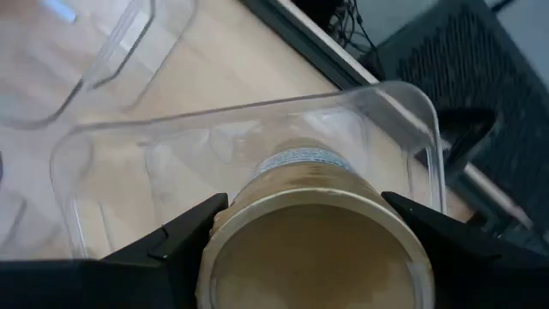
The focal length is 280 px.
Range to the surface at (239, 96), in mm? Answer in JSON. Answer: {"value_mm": 282}
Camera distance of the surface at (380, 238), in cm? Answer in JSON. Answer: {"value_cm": 7.0}
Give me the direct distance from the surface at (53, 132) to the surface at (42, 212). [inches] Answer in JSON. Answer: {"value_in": 3.4}
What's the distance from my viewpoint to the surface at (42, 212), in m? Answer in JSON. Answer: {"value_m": 0.294}
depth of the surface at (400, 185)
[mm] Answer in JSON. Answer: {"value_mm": 293}
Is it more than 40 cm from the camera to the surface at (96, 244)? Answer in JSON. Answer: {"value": false}
